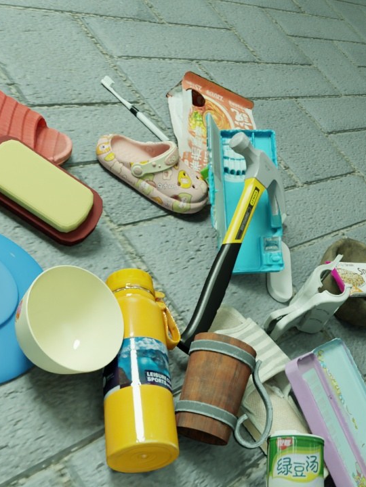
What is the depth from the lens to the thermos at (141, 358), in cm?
71.9
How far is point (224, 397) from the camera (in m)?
0.691
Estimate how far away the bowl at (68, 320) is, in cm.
67.3
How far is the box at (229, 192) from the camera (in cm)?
94.8
